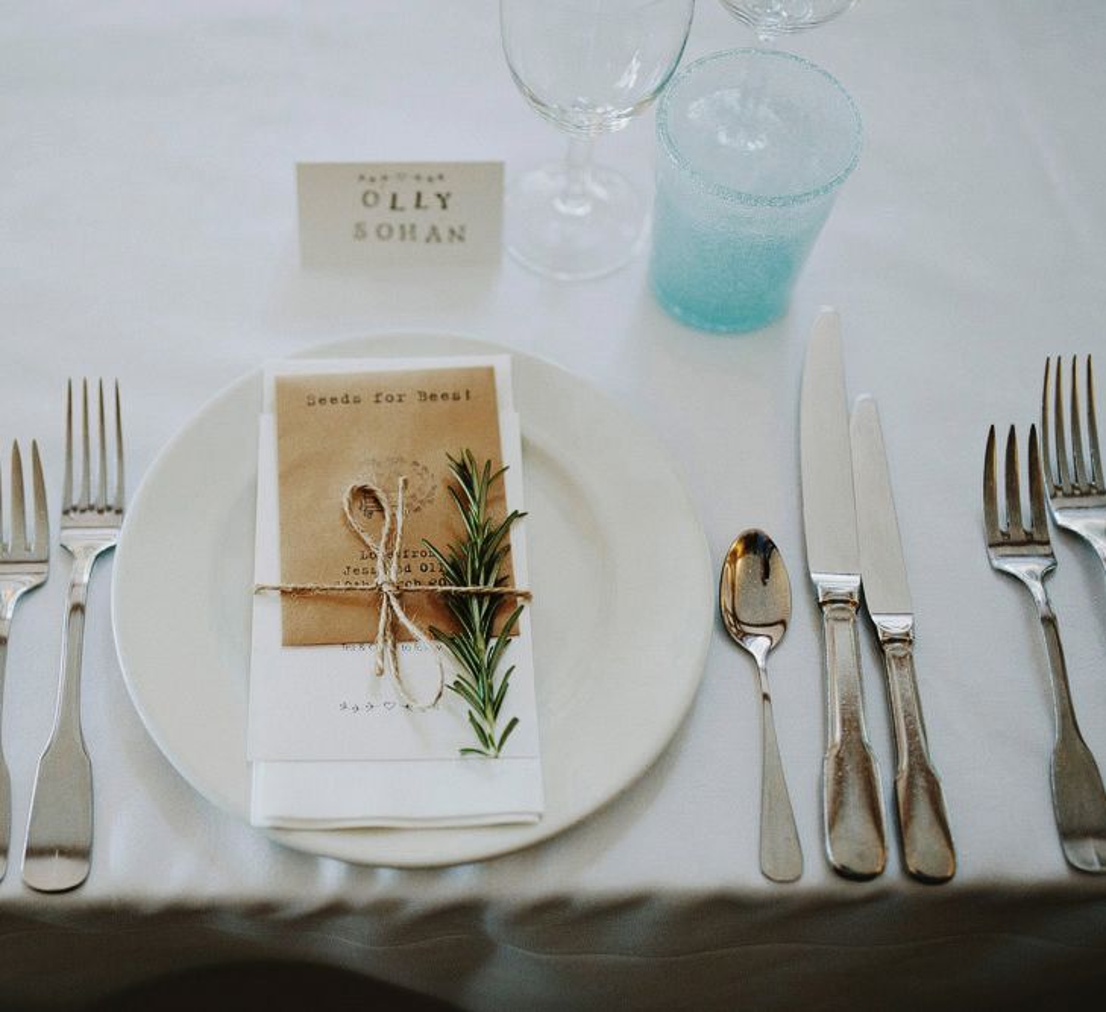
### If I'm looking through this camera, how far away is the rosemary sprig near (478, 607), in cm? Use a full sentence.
The depth of the rosemary sprig near (478, 607) is 66.2 cm.

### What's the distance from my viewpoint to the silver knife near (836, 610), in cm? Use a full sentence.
From the lens, the silver knife near (836, 610) is about 68.5 cm away.

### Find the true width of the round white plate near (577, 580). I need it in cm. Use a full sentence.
The round white plate near (577, 580) is roughly 24.5 cm across.

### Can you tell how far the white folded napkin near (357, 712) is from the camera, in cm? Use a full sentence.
Measured from the camera, the white folded napkin near (357, 712) is 64.1 cm away.

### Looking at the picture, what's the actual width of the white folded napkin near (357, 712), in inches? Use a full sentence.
From the image, the width of the white folded napkin near (357, 712) is estimated at 4.3 in.

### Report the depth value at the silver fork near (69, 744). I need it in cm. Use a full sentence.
The silver fork near (69, 744) sits 63.3 cm from the camera.

